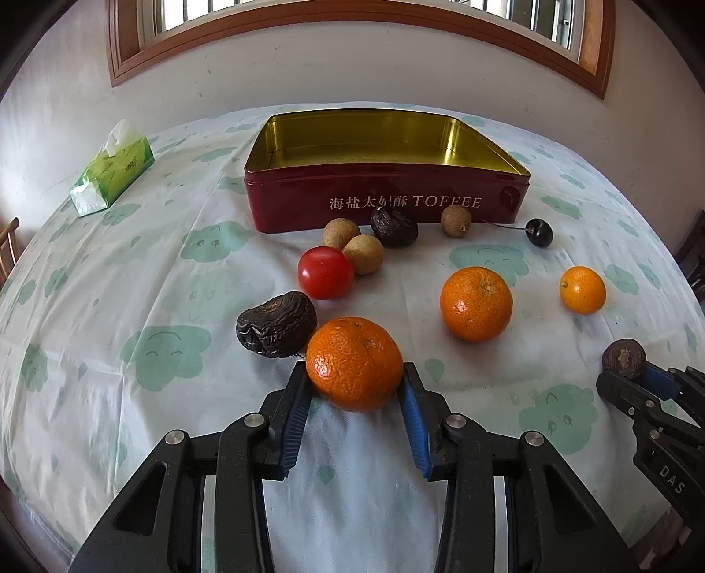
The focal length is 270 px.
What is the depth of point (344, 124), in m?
0.283
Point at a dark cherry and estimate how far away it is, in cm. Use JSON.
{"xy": [539, 232], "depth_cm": 18.6}
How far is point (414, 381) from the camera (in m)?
0.100
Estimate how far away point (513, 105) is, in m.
0.516
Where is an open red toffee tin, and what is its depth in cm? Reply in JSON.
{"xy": [316, 187], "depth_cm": 17.0}
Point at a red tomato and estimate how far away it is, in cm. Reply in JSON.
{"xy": [325, 272], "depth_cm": 14.0}
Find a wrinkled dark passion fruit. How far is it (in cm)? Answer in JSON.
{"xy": [276, 325], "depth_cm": 11.3}
